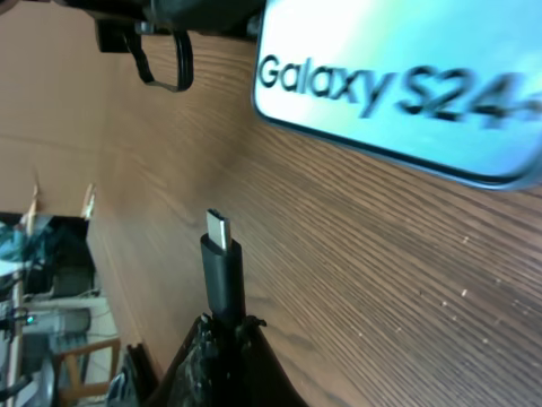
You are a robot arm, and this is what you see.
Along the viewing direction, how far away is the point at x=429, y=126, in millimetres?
70
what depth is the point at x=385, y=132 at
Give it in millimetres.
76
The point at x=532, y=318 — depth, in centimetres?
15
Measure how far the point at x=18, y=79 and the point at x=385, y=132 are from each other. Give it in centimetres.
74
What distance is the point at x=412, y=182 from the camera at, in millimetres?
192
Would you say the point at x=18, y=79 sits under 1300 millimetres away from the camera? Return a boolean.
true
